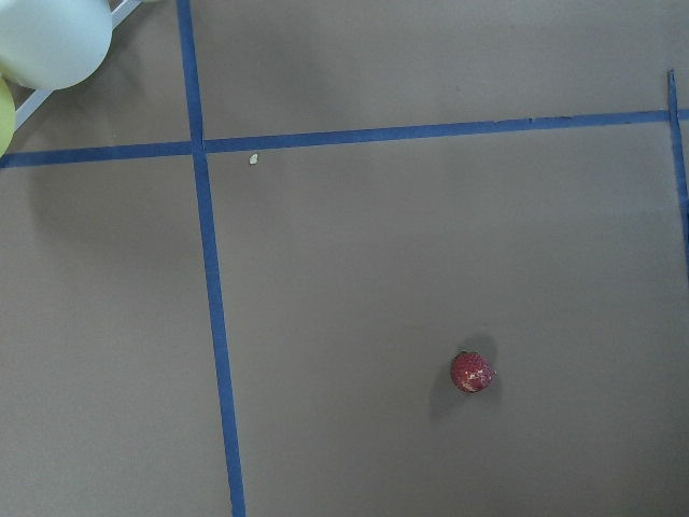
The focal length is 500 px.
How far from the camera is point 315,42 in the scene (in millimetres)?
384

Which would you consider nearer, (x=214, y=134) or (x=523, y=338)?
(x=214, y=134)

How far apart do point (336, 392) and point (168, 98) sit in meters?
0.25

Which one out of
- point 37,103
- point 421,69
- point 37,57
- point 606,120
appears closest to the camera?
point 37,57

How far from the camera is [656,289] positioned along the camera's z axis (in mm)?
428

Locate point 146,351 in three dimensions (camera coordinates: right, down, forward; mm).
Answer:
(-143, 65, 361)

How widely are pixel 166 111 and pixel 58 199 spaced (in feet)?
0.32

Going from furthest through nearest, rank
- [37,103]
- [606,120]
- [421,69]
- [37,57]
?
[606,120], [421,69], [37,103], [37,57]

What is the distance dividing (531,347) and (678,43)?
0.976 feet

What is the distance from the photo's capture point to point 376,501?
15.23 inches

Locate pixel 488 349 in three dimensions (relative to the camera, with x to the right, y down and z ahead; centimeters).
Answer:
(11.5, 7.1, 40.3)

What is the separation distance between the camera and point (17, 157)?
34.8 centimetres

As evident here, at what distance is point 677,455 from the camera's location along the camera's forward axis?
43.0 centimetres

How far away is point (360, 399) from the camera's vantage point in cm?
38.6

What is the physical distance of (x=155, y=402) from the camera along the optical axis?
361mm

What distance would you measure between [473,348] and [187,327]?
0.725 ft

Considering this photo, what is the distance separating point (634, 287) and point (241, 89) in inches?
14.17

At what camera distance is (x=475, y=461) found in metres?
0.40

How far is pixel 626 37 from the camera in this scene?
42.7 cm

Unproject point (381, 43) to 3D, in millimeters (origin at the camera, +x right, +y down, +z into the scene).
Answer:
(29, -171, 392)

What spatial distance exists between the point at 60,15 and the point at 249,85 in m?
0.15

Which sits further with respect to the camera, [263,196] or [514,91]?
[514,91]

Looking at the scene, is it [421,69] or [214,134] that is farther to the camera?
[421,69]
